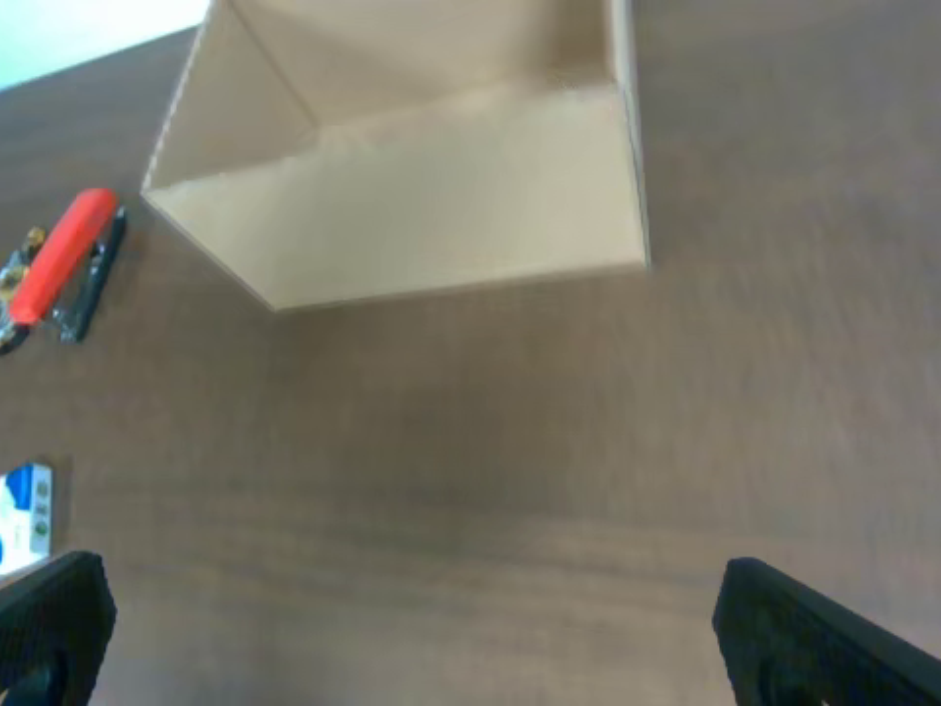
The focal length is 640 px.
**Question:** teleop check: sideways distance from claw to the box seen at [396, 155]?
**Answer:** left by 8 millimetres

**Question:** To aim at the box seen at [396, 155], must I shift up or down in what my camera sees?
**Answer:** up

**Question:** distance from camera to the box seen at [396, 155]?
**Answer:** 232 millimetres

